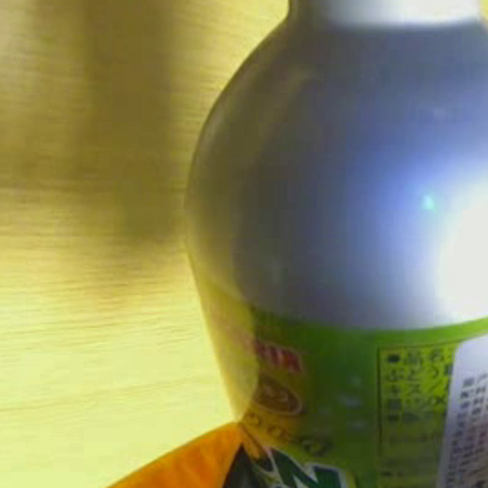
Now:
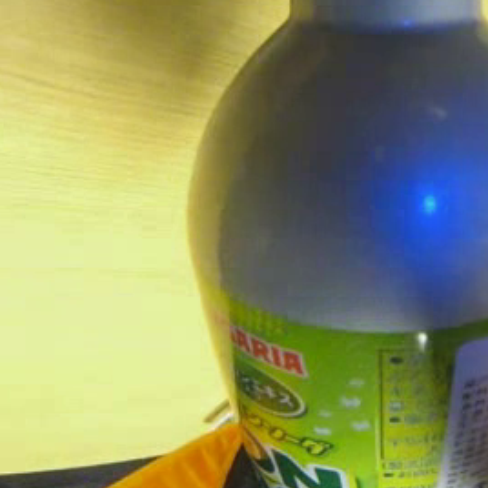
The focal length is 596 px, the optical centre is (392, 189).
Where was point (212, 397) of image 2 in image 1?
hidden
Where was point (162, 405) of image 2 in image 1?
out of view
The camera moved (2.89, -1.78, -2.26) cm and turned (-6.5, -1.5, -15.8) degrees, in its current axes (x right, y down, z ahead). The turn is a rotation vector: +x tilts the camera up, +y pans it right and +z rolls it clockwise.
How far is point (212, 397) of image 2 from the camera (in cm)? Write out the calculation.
Match in image 1: hidden, so can't triangulate
Depth ≈ 55.8 cm
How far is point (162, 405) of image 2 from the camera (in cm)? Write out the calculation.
Match in image 1: out of view, so can't triangulate
Depth ≈ 51.8 cm
